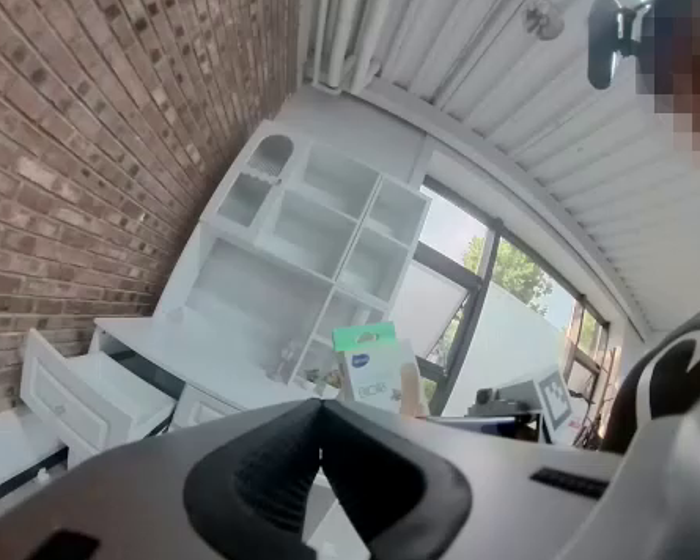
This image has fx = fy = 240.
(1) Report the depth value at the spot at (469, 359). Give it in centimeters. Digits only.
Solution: 185
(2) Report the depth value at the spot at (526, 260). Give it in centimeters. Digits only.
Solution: 220
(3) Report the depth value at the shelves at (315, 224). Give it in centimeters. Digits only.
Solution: 132
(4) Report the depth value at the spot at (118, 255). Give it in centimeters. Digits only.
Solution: 65
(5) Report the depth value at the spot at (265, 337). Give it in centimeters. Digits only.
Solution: 121
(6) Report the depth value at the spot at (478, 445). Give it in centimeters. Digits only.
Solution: 6
